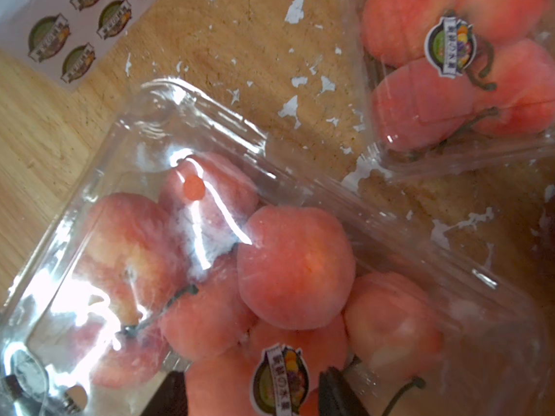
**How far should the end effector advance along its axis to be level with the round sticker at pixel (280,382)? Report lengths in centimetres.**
About 1.0 cm

